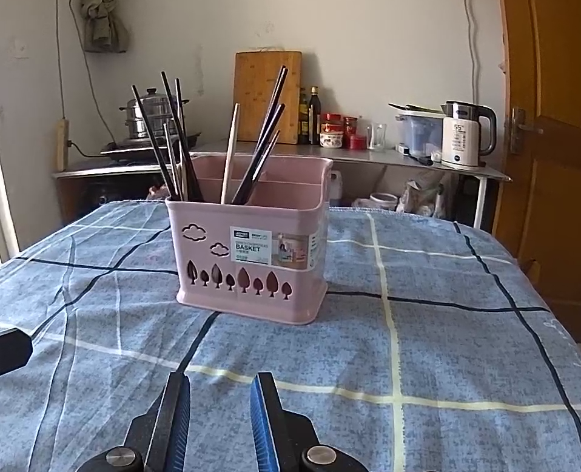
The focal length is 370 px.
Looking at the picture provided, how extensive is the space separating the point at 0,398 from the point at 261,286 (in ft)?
0.838

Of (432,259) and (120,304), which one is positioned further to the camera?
(432,259)

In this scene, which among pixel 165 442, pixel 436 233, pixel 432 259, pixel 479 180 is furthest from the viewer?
pixel 479 180

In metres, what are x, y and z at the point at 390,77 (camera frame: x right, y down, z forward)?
(0.479, -0.726, 1.570)

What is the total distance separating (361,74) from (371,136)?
0.310 m

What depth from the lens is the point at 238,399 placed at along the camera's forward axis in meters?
0.245

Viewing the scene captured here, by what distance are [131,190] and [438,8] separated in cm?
166.9

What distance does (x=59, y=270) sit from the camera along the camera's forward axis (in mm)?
429

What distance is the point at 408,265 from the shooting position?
46.7 centimetres

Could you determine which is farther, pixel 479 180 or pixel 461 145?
pixel 479 180

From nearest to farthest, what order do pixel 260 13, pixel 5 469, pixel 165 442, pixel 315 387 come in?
pixel 165 442
pixel 5 469
pixel 315 387
pixel 260 13

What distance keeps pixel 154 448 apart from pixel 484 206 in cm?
141.5

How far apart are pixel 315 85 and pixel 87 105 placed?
3.547 ft

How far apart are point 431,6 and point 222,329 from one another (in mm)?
1774

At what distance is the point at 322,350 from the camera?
30.2cm

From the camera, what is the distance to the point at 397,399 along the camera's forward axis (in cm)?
24.8

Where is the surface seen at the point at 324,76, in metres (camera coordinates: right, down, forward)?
(0.182, -0.735, 1.612)

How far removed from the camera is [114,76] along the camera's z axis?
66.87 inches

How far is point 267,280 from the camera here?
34.2cm

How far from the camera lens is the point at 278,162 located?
0.398 metres

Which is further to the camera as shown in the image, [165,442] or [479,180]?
[479,180]

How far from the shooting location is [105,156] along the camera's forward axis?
153.1cm

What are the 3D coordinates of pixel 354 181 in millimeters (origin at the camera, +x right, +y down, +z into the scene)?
(301, -255, 1717)
